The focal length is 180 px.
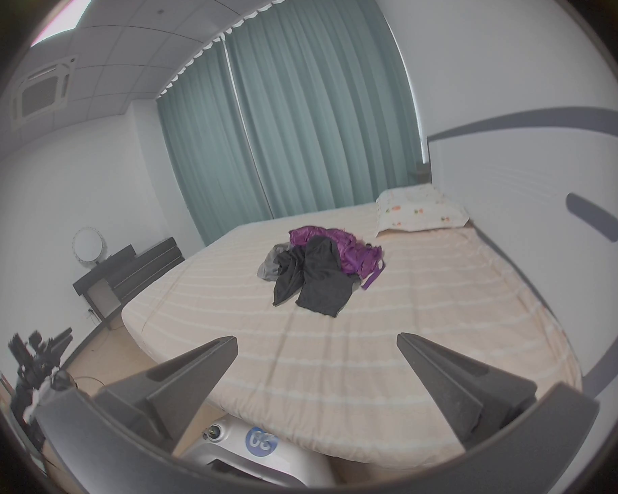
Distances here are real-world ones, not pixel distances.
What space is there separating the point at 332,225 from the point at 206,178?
2103 millimetres

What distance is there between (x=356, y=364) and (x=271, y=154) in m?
1.95

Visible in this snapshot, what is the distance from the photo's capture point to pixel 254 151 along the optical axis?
1.77 metres

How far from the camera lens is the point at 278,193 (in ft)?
6.36

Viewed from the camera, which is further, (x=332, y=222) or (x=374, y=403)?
(x=332, y=222)

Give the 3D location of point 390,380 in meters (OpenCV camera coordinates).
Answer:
(0.148, 0.245, 0.252)

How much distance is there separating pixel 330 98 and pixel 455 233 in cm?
153.7

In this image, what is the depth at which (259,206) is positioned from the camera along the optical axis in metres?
2.09

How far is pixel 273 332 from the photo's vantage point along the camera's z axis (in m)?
0.45

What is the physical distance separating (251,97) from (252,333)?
2.16 meters

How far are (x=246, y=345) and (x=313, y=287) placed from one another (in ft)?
0.88

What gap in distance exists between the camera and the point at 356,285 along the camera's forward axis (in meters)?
0.53

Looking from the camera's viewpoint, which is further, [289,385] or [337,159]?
[337,159]

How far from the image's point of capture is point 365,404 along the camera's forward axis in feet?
0.75

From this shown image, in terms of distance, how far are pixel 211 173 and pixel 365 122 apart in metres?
1.98

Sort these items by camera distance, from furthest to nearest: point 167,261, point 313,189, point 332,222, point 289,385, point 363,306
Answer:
1. point 167,261
2. point 313,189
3. point 332,222
4. point 363,306
5. point 289,385

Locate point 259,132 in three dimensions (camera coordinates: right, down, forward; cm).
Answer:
(-54.0, -123.1, 166.0)

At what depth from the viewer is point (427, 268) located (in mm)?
497

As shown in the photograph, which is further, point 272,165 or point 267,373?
point 272,165

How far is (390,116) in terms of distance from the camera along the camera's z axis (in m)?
1.24

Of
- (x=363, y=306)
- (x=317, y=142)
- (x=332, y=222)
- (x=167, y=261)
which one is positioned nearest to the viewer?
(x=363, y=306)

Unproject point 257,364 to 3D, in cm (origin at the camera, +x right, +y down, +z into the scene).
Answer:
(-12.5, 28.1, 36.2)

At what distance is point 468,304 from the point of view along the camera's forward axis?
1.070 ft
